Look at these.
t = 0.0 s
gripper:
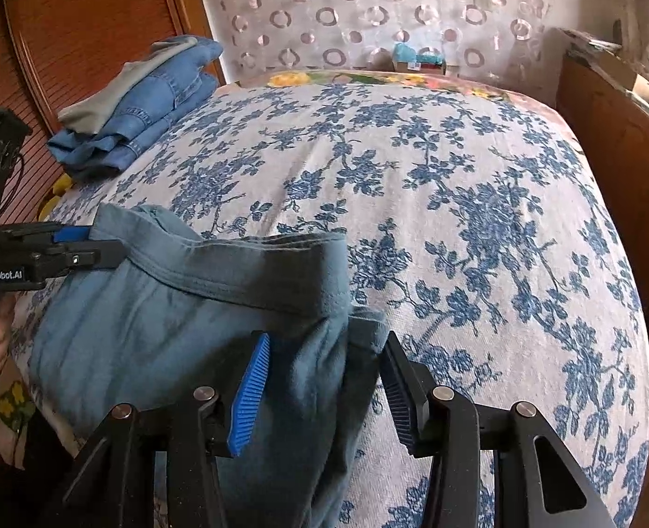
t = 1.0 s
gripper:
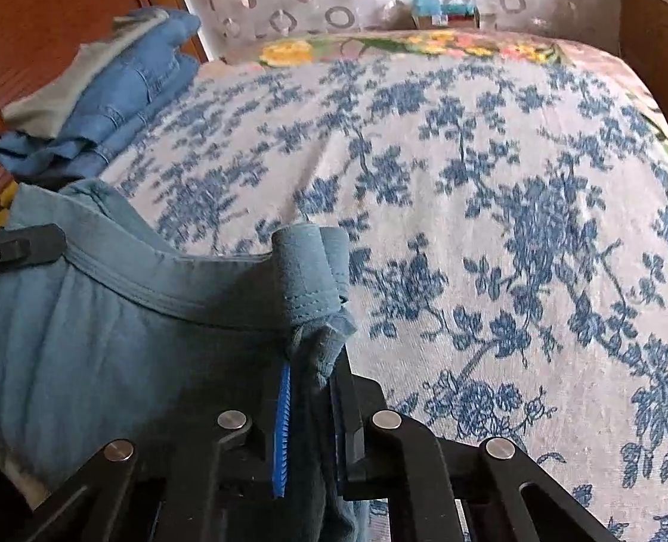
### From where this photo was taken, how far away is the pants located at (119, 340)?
The estimated depth of the pants located at (119, 340) from the camera is 5.9 inches.

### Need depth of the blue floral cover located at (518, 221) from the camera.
The depth at the blue floral cover located at (518, 221) is 7.6 inches.

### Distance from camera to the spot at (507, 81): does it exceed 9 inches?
yep

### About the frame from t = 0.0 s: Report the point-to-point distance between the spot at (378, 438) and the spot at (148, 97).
distance from the spot at (378, 438) to the spot at (148, 97) is roughly 17.5 inches

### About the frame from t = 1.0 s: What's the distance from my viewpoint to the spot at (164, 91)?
The range from the camera to the spot at (164, 91) is 15.4 inches.

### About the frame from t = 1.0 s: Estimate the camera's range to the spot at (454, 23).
The spot at (454, 23) lies at roughly 54.0 inches from the camera.

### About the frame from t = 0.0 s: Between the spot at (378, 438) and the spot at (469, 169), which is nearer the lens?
Between the spot at (469, 169) and the spot at (378, 438), the one more in the foreground is the spot at (378, 438).

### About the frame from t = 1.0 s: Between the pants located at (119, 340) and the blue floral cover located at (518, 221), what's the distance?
The pants located at (119, 340) and the blue floral cover located at (518, 221) are 8.4 inches apart.

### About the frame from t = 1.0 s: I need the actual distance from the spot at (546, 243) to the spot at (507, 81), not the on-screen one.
The vector from the spot at (546, 243) to the spot at (507, 81) has a length of 8.0 inches.

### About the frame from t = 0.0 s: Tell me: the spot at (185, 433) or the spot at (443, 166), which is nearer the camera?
Of the spot at (443, 166) and the spot at (185, 433), the one nearer the lens is the spot at (185, 433).

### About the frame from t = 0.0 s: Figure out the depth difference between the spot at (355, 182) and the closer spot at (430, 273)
Compared with the spot at (430, 273), the spot at (355, 182) is farther from the lens by 2.2 inches.

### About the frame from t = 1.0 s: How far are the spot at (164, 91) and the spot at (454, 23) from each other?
The estimated distance from the spot at (454, 23) to the spot at (164, 91) is 60.1 inches.

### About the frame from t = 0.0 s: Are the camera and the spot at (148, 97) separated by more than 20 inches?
nope

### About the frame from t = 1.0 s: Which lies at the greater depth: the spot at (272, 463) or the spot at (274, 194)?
Of the spot at (272, 463) and the spot at (274, 194), the more remote from the camera is the spot at (274, 194).

